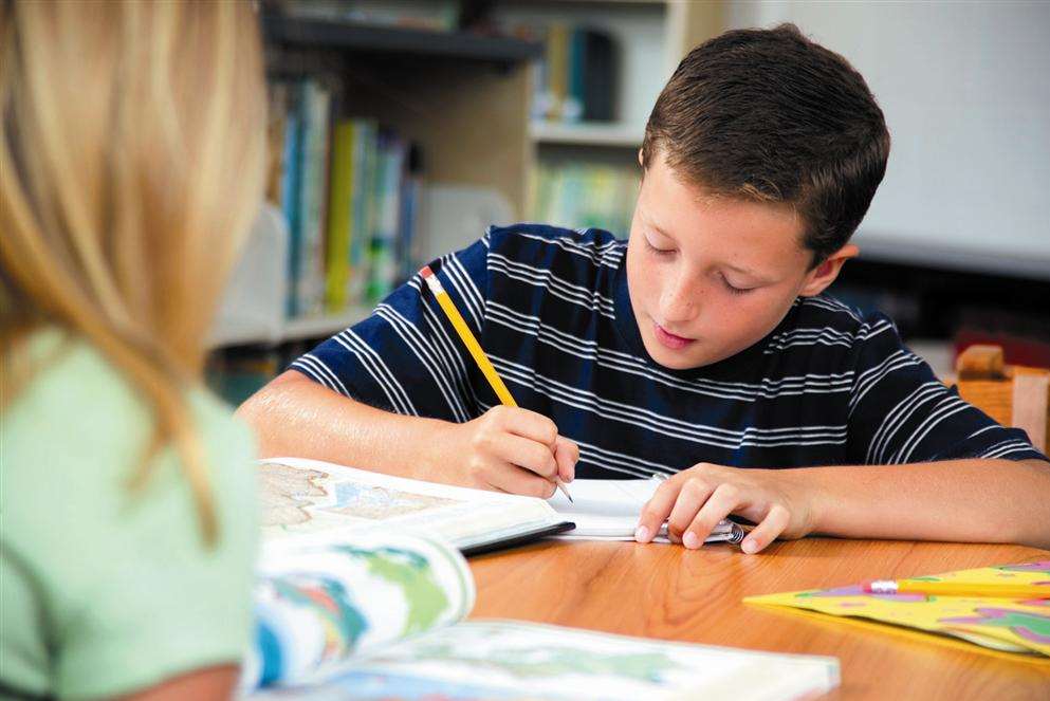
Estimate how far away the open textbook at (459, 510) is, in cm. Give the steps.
Endpoints: (264, 497), (639, 519)
Physical size ≈ 22.8 cm
Apparent size = √((639 − 264)² + (519 − 497)²) = 376 px
Focal length ≈ 2160 px
Depth = focal length × physical size / apparent size = 2160 × 22.8 / 376 = 131.0 cm
